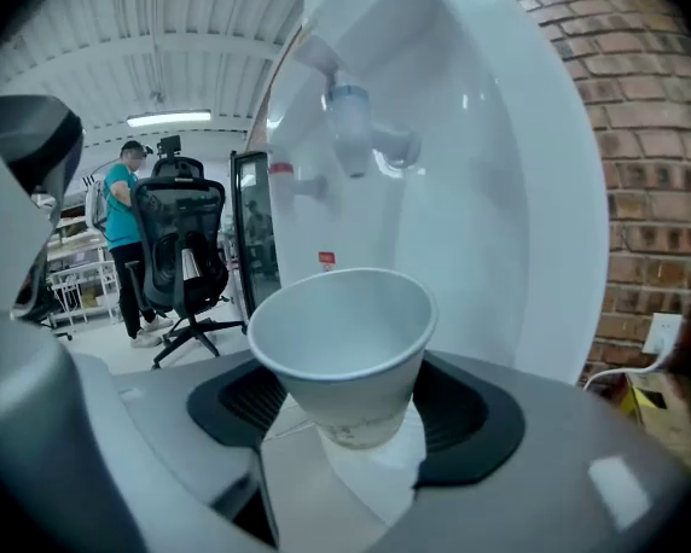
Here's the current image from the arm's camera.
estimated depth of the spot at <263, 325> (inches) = 3
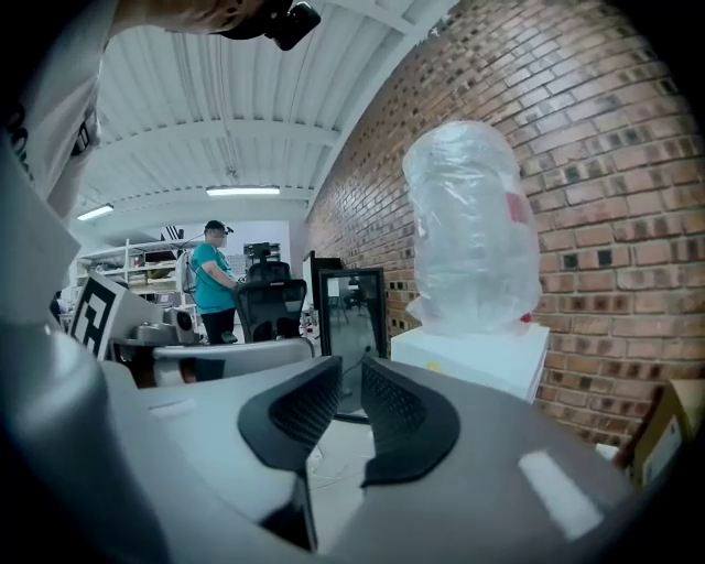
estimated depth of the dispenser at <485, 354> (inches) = 8
